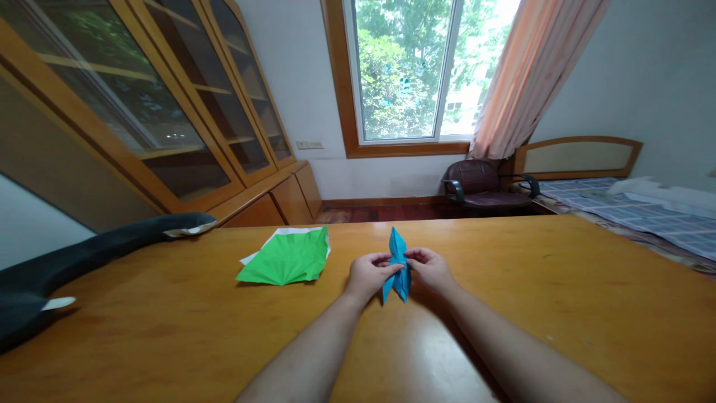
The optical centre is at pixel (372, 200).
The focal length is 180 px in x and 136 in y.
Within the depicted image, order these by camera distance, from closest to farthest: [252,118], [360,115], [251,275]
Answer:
[251,275]
[252,118]
[360,115]

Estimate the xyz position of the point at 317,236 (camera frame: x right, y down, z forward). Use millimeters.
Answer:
(-169, 145, 538)

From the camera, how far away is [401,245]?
1.277 ft

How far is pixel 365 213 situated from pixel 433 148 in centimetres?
108.6

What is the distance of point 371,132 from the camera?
506.5cm

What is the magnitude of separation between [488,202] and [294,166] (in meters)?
1.611

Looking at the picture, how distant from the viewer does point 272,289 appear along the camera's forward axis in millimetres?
396

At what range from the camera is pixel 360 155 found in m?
1.712

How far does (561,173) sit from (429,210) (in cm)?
134.7

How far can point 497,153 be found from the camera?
1581mm

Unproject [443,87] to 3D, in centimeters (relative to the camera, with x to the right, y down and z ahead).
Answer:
(56.1, -118.9, 137.0)

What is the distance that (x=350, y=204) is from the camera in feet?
6.627

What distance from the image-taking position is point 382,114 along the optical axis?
4.680 meters

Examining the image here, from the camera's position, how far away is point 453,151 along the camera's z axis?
1.704m

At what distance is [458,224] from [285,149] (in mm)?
1685

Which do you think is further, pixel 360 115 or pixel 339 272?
pixel 360 115

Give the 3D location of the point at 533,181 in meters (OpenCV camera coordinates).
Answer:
(1.234, -0.199, 1.339)

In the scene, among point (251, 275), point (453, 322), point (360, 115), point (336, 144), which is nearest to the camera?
point (453, 322)

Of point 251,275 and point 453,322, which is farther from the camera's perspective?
point 251,275

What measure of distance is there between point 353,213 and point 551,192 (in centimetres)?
174.3

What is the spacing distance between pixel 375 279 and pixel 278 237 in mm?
389

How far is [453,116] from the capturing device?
25.141ft
